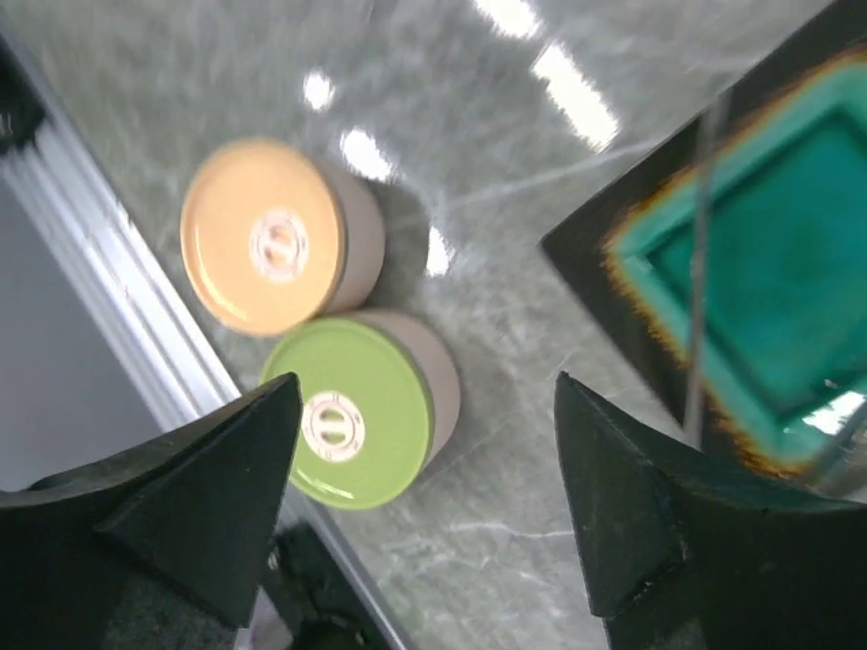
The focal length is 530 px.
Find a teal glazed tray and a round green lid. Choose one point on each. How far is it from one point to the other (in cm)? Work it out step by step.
Teal glazed tray: at (783, 369), depth ≈ 28.8 cm
Round green lid: at (362, 447), depth ≈ 31.4 cm
Gap in the image plane ≈ 23.9 cm
Depth gap = 31.4 - 28.8 = 2.6 cm
Distance = √(gap in the image plane² + depth gap²) = √(23.9² + 2.6²) = 24.0 cm
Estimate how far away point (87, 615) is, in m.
0.066
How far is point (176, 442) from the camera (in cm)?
9.5
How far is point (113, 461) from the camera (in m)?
0.088
